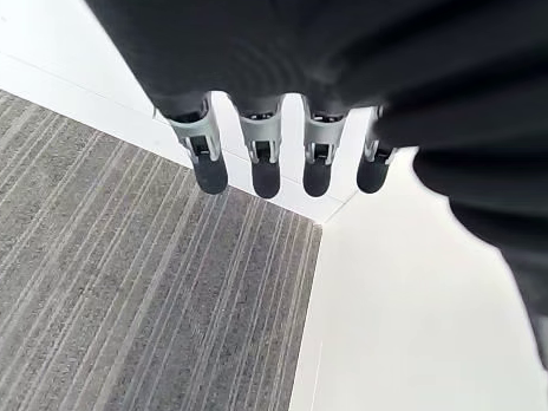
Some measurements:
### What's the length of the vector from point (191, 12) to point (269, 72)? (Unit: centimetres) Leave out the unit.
2.1

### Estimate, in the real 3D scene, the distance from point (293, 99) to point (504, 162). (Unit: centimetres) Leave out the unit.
46.8

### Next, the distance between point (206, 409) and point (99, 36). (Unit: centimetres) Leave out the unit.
56.0

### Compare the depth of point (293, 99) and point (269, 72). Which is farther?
point (293, 99)

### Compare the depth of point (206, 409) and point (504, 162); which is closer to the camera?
point (504, 162)

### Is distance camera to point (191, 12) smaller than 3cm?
nope

